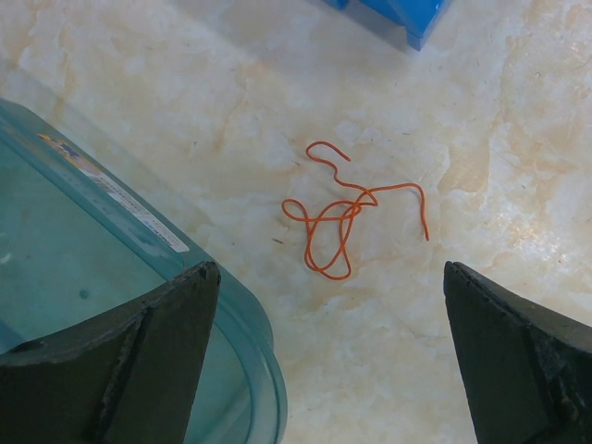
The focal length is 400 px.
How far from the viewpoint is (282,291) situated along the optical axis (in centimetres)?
29.1

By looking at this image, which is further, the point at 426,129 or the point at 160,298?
the point at 426,129

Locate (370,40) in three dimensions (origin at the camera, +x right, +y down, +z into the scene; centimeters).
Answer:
(4.8, -11.6, 25.0)

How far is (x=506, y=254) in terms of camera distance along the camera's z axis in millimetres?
245

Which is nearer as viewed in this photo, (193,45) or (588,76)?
(588,76)

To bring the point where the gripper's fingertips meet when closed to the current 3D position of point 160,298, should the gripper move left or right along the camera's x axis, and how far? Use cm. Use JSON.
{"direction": "left", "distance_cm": 4.9}

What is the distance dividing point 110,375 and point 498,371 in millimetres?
89

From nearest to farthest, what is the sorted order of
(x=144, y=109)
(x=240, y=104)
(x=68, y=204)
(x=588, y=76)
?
1. (x=588, y=76)
2. (x=240, y=104)
3. (x=144, y=109)
4. (x=68, y=204)

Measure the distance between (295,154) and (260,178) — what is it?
3.1cm

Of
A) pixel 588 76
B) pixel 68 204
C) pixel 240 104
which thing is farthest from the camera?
pixel 68 204

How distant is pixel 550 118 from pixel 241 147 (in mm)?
200

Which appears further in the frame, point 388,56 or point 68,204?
point 68,204

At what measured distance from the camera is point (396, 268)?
26.6 cm

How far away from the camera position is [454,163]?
0.25 m

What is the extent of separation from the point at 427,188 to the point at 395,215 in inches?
1.07

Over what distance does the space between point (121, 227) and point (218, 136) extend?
96 mm

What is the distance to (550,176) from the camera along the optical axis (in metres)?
0.23

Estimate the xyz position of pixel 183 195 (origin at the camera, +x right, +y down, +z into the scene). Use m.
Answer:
(-0.082, -0.019, 0.302)

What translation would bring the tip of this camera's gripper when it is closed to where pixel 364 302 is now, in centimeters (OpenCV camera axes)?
(3.5, 3.7, 12.7)

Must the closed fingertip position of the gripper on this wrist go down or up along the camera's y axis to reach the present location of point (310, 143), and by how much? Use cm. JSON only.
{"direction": "up", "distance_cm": 7.2}

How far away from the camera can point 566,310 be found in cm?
23.9

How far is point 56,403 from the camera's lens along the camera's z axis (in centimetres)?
6.7

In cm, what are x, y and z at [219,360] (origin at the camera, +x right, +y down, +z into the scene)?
(-5.8, 10.7, 31.4)

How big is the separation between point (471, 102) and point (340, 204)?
0.344 feet

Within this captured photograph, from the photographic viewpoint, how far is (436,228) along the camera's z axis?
0.836ft

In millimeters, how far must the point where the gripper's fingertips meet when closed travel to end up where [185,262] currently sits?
125

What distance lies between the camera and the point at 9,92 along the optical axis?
33.2 cm
